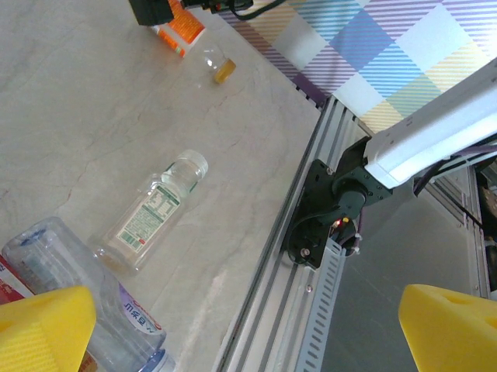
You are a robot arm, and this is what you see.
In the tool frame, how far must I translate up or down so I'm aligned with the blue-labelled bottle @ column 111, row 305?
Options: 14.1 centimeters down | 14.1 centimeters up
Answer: 14.1 centimeters down
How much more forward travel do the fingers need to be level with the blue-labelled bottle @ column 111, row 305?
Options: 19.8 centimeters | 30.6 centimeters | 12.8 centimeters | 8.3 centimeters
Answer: 12.8 centimeters
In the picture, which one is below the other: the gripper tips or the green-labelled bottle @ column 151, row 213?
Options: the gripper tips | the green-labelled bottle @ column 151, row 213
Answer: the gripper tips
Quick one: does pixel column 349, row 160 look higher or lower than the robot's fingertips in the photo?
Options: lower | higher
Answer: higher
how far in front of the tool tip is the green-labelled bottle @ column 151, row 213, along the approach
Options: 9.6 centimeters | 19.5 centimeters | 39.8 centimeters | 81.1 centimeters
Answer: 19.5 centimeters
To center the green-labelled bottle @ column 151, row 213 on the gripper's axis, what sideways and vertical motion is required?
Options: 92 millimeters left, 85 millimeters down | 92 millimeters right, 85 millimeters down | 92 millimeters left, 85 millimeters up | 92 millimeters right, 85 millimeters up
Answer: 92 millimeters left, 85 millimeters down
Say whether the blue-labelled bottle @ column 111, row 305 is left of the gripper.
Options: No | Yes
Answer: Yes
